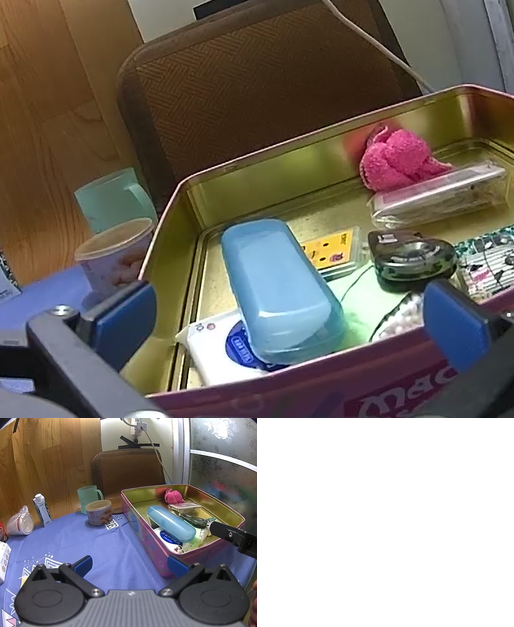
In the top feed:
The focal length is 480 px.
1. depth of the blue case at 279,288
0.26m.
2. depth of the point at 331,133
0.45m.
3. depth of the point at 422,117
0.44m.
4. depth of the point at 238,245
0.32m.
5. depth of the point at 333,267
0.32m.
